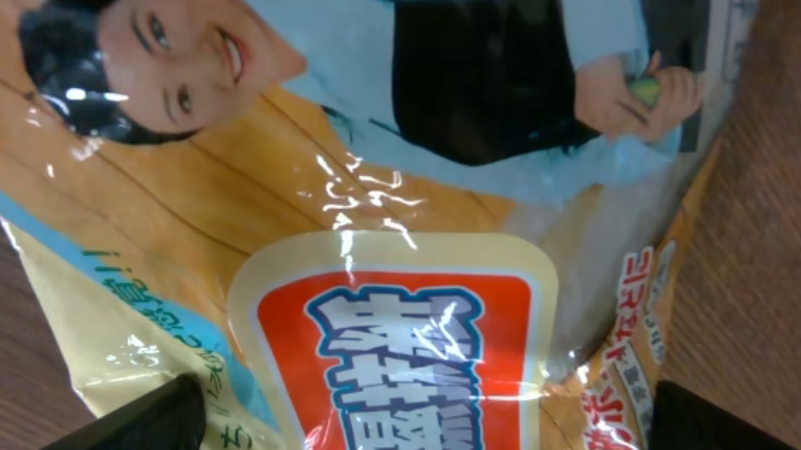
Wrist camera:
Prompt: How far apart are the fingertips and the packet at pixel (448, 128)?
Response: 62 millimetres

